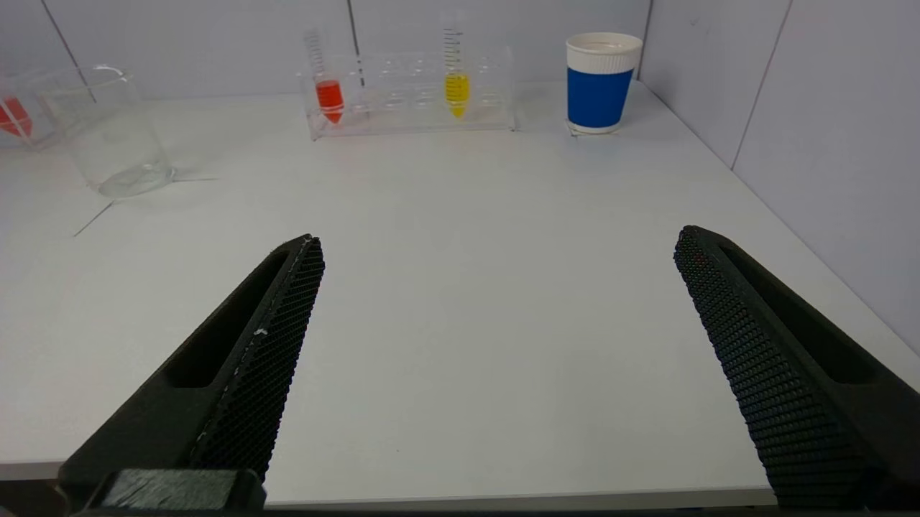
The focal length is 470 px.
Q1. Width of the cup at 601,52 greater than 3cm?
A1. yes

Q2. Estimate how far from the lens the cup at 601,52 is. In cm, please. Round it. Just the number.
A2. 46

